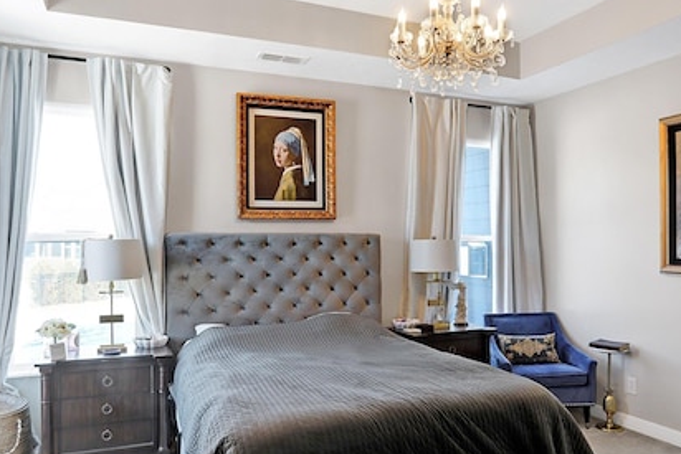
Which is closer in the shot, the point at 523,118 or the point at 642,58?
the point at 642,58

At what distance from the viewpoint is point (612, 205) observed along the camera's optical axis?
14.5 ft

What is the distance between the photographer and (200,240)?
3977mm

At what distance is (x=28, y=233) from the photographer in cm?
376

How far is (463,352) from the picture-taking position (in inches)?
171

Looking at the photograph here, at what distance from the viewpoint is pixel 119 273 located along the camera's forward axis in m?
3.42

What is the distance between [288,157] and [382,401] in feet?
8.15

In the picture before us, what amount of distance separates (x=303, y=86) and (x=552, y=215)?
2.48 m

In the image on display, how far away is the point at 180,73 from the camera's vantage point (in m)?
4.12

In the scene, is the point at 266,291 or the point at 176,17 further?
the point at 266,291

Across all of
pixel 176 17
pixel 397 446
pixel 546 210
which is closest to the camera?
pixel 397 446

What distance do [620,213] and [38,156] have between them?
424cm

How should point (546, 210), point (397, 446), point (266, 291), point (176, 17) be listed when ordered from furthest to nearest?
point (546, 210) > point (266, 291) > point (176, 17) > point (397, 446)

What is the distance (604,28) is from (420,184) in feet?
5.71

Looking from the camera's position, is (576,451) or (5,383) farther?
(5,383)

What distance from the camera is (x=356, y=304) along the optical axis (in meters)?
4.34

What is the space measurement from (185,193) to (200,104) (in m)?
0.66

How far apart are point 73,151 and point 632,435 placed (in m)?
4.49

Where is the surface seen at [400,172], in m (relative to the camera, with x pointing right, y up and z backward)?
(0.51, 0.45, -4.74)

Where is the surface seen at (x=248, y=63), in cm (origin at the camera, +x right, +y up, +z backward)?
(-66, 118, -410)

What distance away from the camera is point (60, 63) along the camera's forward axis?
381cm

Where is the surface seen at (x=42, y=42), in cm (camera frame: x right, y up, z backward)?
(-192, 119, -368)

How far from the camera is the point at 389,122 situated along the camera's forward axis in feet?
15.5
